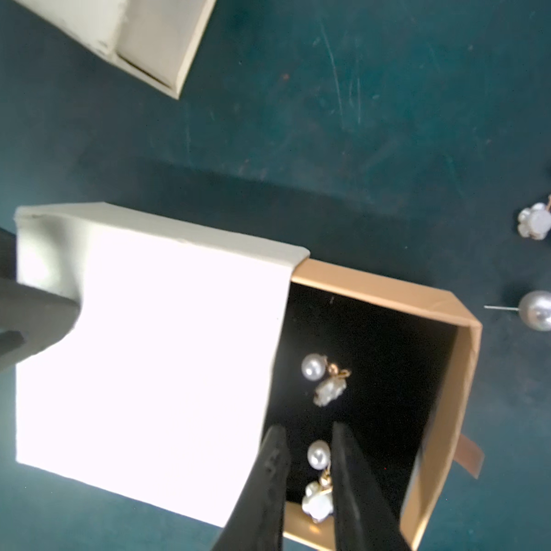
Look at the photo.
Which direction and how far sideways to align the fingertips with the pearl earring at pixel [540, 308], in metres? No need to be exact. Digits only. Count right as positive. 0.12
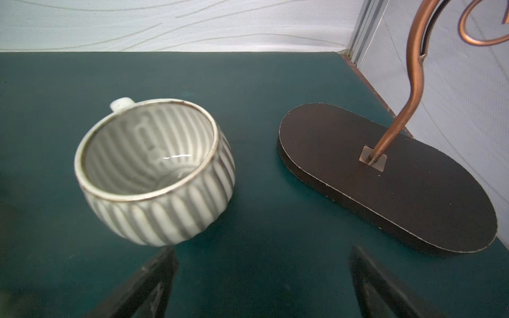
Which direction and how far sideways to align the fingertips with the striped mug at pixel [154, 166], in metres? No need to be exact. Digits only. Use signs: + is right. -0.10
